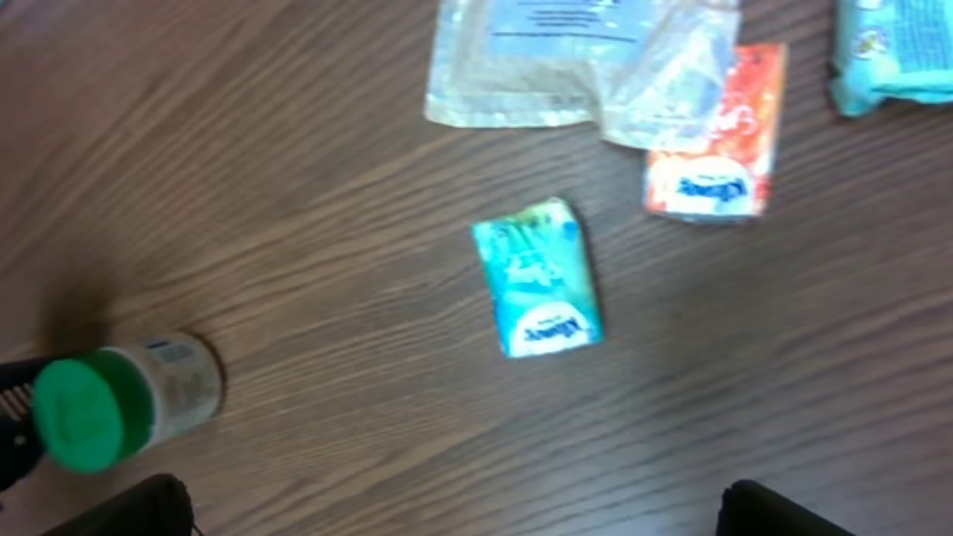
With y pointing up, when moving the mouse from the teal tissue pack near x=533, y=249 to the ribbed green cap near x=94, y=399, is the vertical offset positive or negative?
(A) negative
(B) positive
A
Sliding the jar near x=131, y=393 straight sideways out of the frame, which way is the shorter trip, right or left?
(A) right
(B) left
B
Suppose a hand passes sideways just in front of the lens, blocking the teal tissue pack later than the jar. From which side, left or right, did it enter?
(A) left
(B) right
A
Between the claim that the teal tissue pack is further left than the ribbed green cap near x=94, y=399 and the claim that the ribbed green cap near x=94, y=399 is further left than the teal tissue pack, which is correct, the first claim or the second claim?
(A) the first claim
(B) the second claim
B
